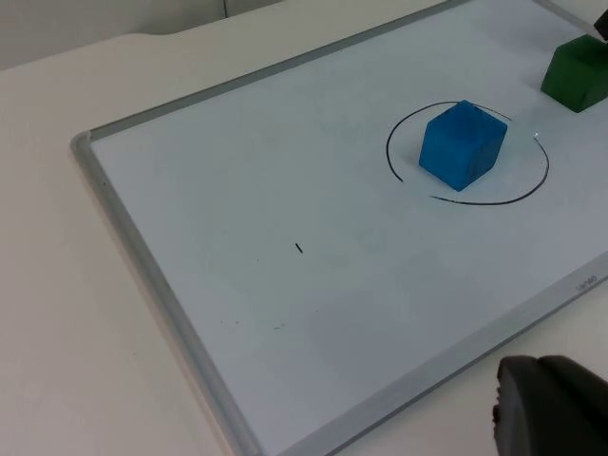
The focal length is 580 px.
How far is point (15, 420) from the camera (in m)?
0.391
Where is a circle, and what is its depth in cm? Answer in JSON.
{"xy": [399, 172], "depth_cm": 53.8}
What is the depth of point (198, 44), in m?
0.683
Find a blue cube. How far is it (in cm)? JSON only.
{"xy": [463, 143], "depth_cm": 48.8}
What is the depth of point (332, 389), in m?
0.403
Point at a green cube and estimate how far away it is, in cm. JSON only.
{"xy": [577, 72], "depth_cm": 56.9}
